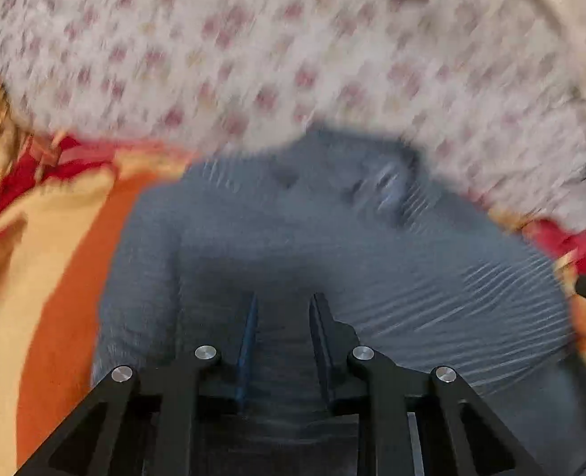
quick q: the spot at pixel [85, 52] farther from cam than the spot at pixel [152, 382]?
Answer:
yes
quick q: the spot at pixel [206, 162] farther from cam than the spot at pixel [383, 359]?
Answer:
yes
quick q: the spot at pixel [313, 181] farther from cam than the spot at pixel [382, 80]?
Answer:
no
